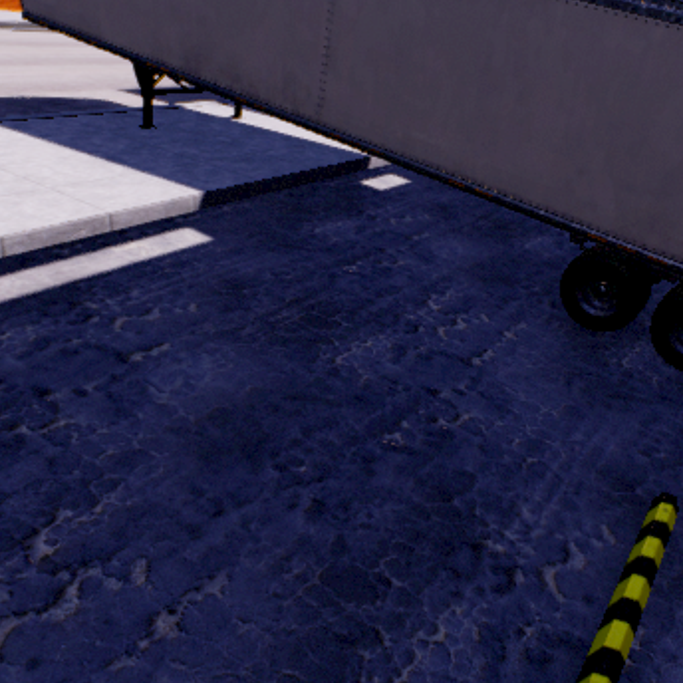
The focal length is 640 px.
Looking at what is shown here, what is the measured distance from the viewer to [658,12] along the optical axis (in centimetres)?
610

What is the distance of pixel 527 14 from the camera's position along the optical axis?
7024 millimetres

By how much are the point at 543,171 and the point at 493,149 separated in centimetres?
75

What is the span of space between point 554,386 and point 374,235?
13.9 ft

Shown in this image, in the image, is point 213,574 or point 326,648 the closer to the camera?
point 326,648

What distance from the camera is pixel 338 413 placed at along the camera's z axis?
20.4 ft

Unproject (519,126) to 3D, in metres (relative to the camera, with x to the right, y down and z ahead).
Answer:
(2.26, -2.74, 7.60)

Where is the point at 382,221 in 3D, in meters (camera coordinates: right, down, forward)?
(0.72, -2.03, 10.59)

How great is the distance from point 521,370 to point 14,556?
4898 millimetres

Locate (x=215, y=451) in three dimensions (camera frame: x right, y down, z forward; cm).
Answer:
(-99, 89, 568)

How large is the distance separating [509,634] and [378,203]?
827 cm

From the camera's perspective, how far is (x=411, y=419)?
245 inches

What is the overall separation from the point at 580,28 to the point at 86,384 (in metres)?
6.37

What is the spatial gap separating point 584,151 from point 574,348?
96.2 inches

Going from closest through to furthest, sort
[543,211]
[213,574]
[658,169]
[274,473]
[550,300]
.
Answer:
[213,574] < [274,473] < [658,169] < [543,211] < [550,300]

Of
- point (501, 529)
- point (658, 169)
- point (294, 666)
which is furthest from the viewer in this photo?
point (658, 169)

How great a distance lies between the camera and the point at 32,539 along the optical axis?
486cm

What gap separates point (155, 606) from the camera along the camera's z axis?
4.47m

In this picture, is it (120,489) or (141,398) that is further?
(141,398)

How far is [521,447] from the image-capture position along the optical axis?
5.99 m

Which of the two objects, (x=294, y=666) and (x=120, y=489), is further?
(x=120, y=489)

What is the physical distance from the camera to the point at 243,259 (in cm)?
881

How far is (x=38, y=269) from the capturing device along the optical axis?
8029 mm
